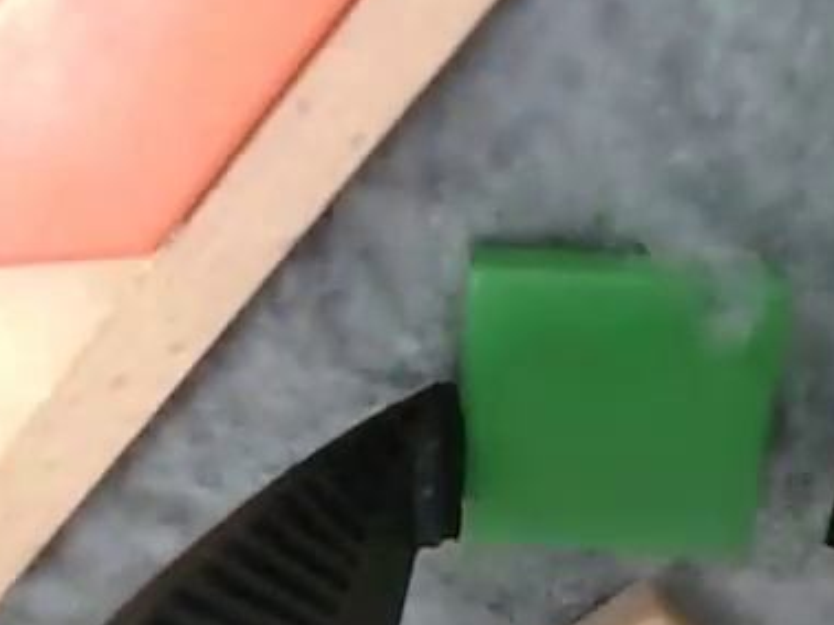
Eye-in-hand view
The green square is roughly 36 millimeters across.
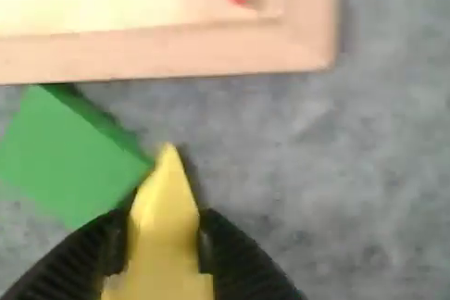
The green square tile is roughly 37 millimeters across.
